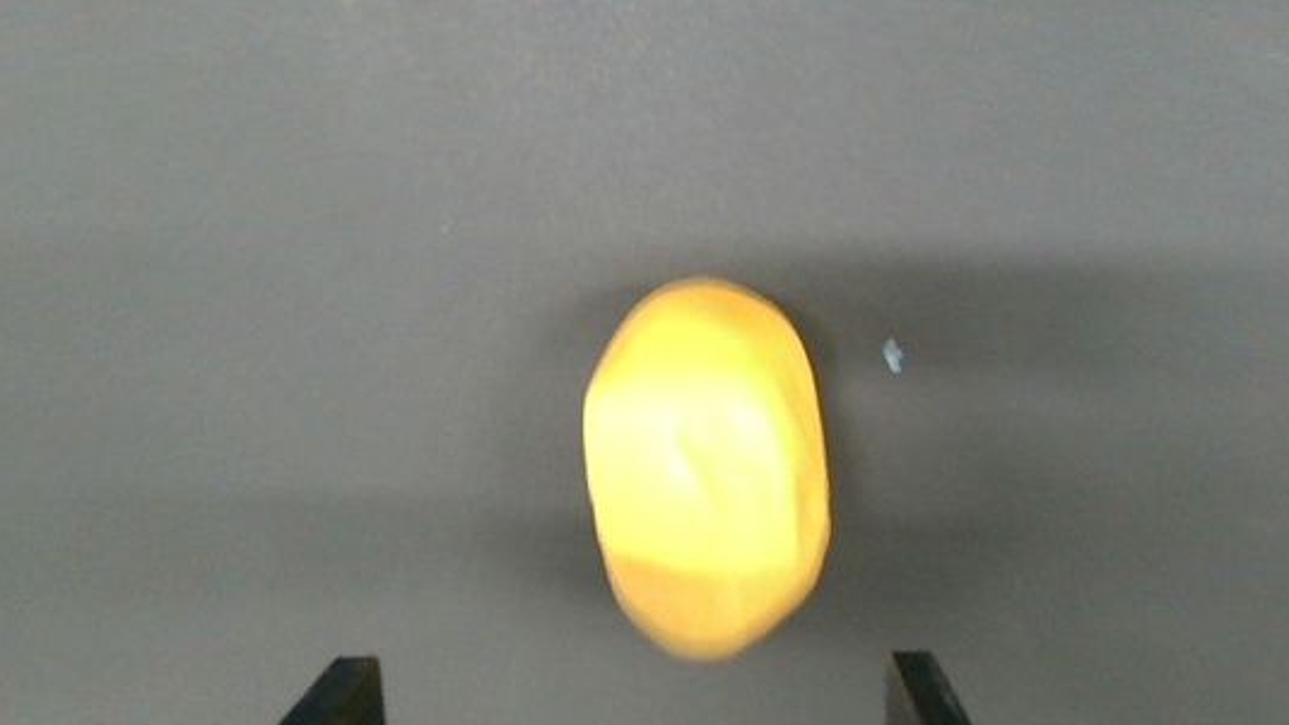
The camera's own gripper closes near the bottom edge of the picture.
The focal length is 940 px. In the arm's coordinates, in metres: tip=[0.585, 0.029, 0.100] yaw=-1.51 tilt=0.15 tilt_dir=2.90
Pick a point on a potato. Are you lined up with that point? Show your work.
Potato: at (707, 466)
Where the gripper would land: (664, 574)
Error right in the picture ≈ 0.011 m
Error up in the picture ≈ 0.027 m
Picture right, in the arm's axes = (cos(yaw), sin(yaw)) = (cos(-1.51), sin(-1.51)) = (0.061, -0.998)
Picture up, in the arm's axes = (-sin(yaw), cos(yaw)) = (0.998, 0.061)
Move = error right · picture right + error up · picture up = 0.011 · (0.061, -0.998) + 0.027 · (0.998, 0.061) = (0.028, -0.009) m
New position = tip + move = (0.585, 0.029) + (0.028, -0.009) = (0.613, 0.020) m
Distance to move = √(0.028² + (-0.009)²) = 0.029 m
Lined up (within 0.02 m)? 0.029 ≥ 0.02, so no
